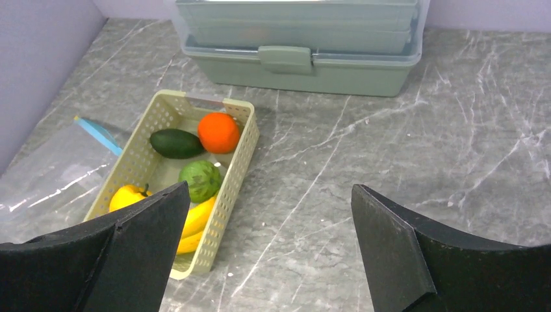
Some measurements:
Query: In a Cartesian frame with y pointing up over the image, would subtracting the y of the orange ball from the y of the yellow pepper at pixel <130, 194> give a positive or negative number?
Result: negative
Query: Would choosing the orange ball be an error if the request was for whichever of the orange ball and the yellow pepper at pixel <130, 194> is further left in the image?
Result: yes
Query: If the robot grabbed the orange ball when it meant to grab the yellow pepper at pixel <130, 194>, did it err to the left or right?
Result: right
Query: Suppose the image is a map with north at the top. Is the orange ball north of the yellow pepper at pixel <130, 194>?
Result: yes
